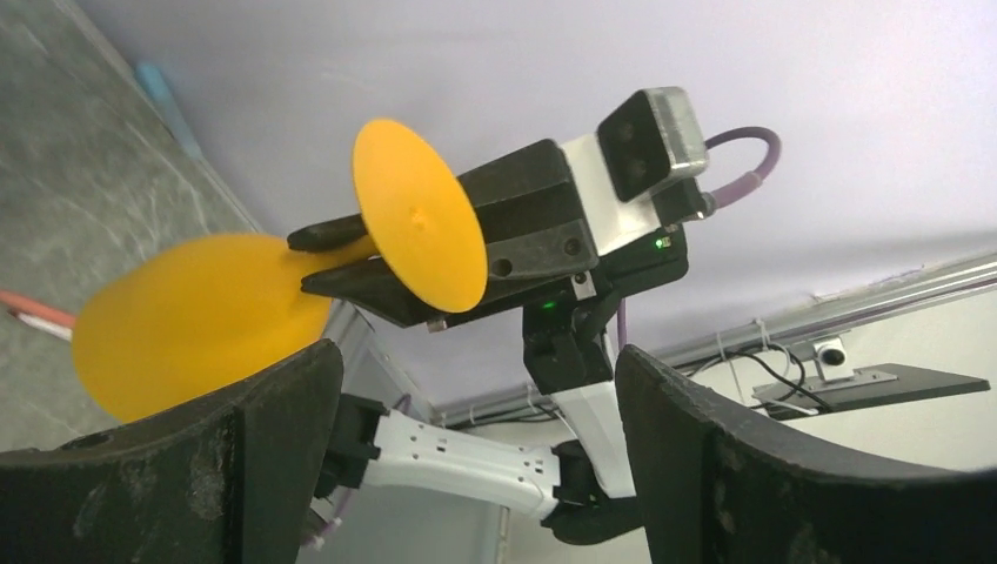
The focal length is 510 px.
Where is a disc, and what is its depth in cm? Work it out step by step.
Pixel: (420, 220)
Endpoints: (368, 123), (470, 308)
Span in the image = √((470 − 368)² + (308 − 123)²) = 211 px
True span ≈ 7.2 cm
Distance from the camera = focal length × true span ÷ span in the image = 510 × 7.2 ÷ 211 = 17.4 cm
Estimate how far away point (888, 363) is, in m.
0.692
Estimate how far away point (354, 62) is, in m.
0.575
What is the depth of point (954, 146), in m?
0.562
